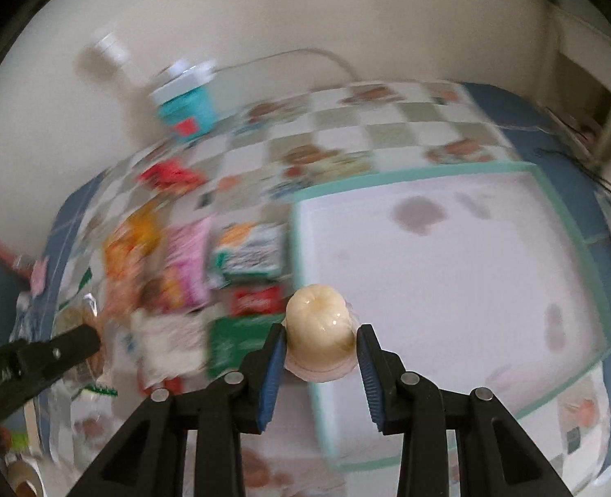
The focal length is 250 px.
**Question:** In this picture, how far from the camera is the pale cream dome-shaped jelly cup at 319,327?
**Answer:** 9.5 cm.

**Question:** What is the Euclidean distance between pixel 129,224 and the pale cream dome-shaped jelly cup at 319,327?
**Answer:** 27.6 cm.

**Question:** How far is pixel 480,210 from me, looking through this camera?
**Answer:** 21.0 cm.

